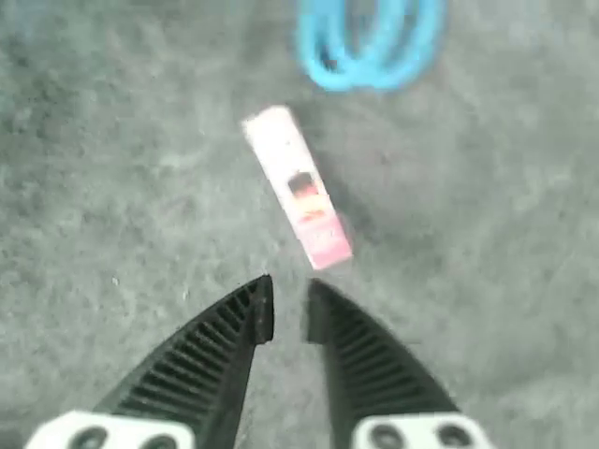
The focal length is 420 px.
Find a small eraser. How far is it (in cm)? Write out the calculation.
Pixel: (298, 200)
Edge pixels: (262, 112), (337, 262)
Span in the image = √((337 - 262)² + (262 - 112)²) = 168 px
Physical span ≈ 6.6 cm
Distance = focal length · physical span / span in the image = 420 · 6.6 / 168 = 16.5 cm
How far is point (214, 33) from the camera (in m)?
0.149
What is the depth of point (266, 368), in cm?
19.4
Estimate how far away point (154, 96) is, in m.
0.155
